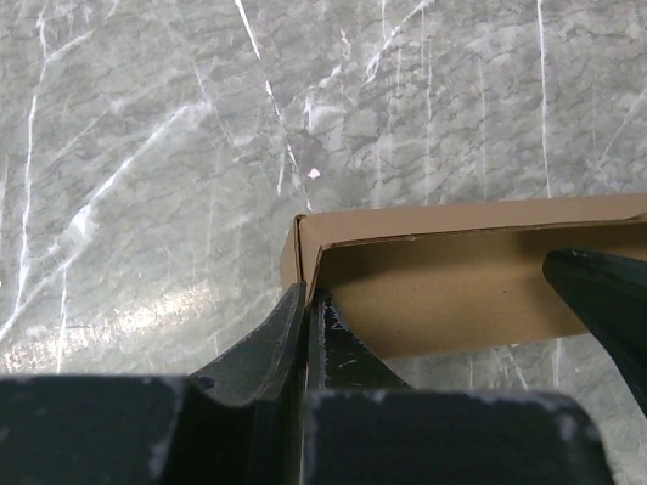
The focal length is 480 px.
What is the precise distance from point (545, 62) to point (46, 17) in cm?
29.6

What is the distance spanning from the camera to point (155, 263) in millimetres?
241

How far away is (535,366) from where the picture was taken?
0.25 m

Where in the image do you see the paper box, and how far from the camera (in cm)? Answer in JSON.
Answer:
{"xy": [479, 293], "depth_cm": 16.7}

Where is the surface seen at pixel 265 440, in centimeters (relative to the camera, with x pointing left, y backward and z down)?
(0.8, -6.2, 2.6)

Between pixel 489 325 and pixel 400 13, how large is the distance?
211 mm

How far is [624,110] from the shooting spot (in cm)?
29.8

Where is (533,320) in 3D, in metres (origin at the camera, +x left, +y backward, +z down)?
(-0.077, -0.172, 0.028)

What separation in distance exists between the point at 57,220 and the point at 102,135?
0.05 m

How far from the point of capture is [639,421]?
255 mm

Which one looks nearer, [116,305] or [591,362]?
[116,305]

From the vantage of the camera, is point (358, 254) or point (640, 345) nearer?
point (640, 345)

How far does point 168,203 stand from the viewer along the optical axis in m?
0.25

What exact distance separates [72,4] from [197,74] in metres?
0.08

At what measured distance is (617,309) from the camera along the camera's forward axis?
0.382 feet

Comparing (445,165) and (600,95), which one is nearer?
(445,165)

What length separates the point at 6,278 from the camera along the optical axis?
23.0 centimetres

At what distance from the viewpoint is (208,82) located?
0.27 m
